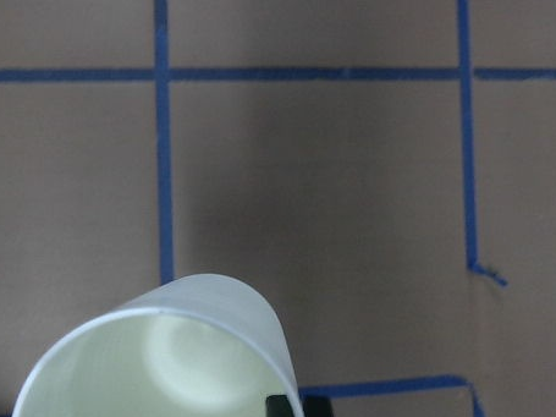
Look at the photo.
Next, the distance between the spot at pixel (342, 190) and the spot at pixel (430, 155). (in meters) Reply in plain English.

distance from the spot at pixel (342, 190) to the spot at pixel (430, 155) is roughly 0.087 m

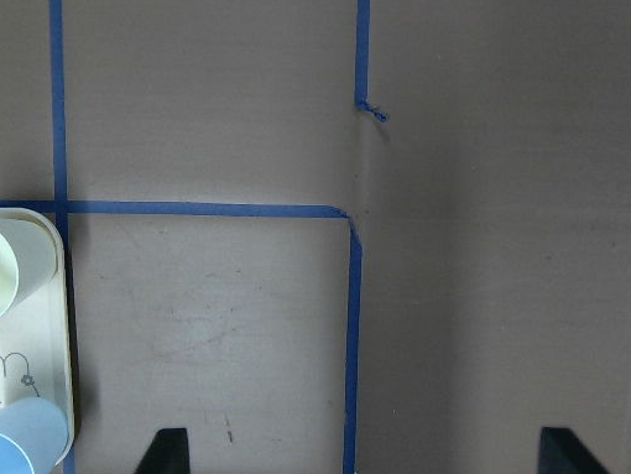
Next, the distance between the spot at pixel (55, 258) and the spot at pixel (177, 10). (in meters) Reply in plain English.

distance from the spot at pixel (55, 258) to the spot at pixel (177, 10) is roughly 0.219 m

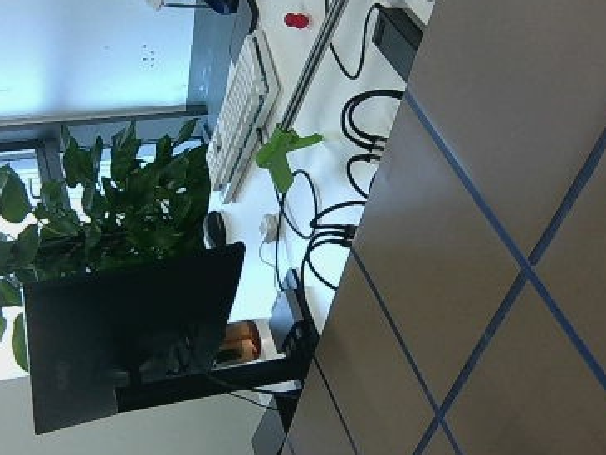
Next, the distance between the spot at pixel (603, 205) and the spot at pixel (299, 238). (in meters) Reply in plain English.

distance from the spot at pixel (603, 205) to the spot at pixel (299, 238) is roughly 0.786 m

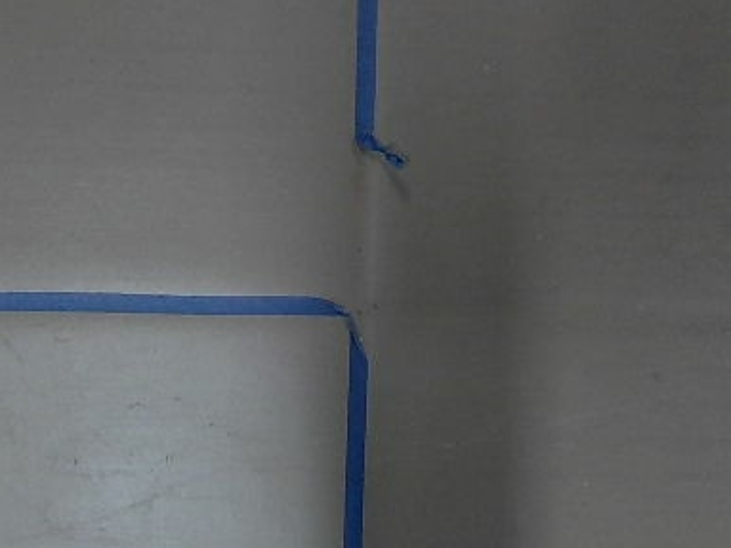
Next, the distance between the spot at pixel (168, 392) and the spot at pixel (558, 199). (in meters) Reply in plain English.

distance from the spot at pixel (168, 392) to the spot at pixel (558, 199) is roughly 0.229 m

